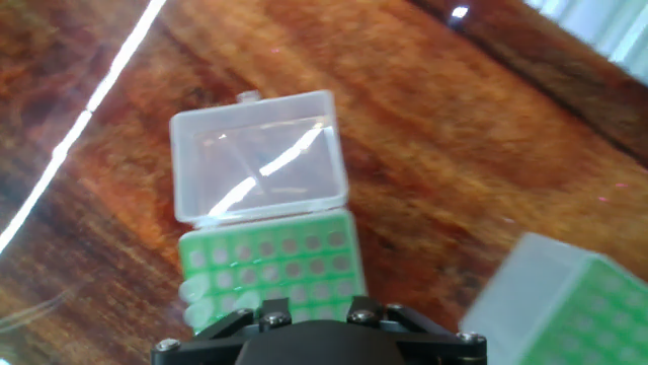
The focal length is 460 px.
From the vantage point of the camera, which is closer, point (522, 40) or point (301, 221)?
point (301, 221)

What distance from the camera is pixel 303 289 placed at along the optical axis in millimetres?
323

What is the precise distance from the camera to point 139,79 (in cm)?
45.7

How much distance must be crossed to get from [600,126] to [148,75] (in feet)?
1.453

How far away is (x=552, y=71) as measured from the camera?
440mm

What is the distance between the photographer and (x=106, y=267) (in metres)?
0.468

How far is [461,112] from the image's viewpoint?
1.460 feet

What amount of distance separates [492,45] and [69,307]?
498mm

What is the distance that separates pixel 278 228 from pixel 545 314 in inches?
7.81

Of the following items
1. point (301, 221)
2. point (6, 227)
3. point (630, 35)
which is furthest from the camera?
point (6, 227)

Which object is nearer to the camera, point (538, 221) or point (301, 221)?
point (301, 221)

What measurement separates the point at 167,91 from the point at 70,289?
0.742 feet

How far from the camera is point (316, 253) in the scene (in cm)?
32.2

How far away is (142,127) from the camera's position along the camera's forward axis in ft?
1.507

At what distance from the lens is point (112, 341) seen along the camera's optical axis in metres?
0.472

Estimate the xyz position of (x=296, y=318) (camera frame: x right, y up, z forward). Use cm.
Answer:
(-2.2, -9.9, 32.4)

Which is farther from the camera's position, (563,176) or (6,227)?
(6,227)

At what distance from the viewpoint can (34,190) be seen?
0.468 meters

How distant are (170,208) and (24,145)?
0.530ft

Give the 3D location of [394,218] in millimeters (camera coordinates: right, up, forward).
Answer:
(67, -40, 453)

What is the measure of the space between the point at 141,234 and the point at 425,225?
28.6 cm

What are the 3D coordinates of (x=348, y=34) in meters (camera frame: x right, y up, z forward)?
(0.021, 0.139, 0.446)

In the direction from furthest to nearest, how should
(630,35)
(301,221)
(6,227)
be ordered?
(6,227) > (630,35) > (301,221)
